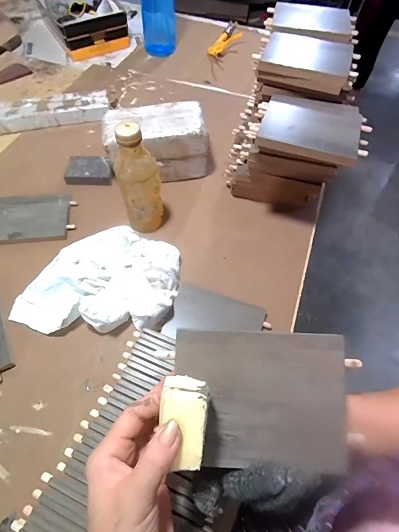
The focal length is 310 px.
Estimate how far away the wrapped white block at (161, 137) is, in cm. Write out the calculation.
Opposite edges: (102, 141), (209, 141)
Actual size ≈ 23.0 cm
Size in the image = 209 − 102 = 107 px
Distance = focal length × actual size / size in the image = 310 × 23.0 / 107 = 66.6 cm
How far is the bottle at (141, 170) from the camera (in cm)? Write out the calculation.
Opposite edges: (123, 121), (151, 232)
Actual size ≈ 20.3 cm
Size in the image = √((151 − 123)² + (232 − 121)²) = 114 px
Distance = focal length × actual size / size in the image = 310 × 20.3 / 114 = 55.2 cm
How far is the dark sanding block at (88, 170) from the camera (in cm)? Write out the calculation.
Opposite edges: (64, 172), (113, 174)
Actual size ≈ 11.0 cm
Size in the image = √((113 − 64)² + (174 − 172)²) = 49 px
Distance = focal length × actual size / size in the image = 310 × 11.0 / 49 = 69.6 cm
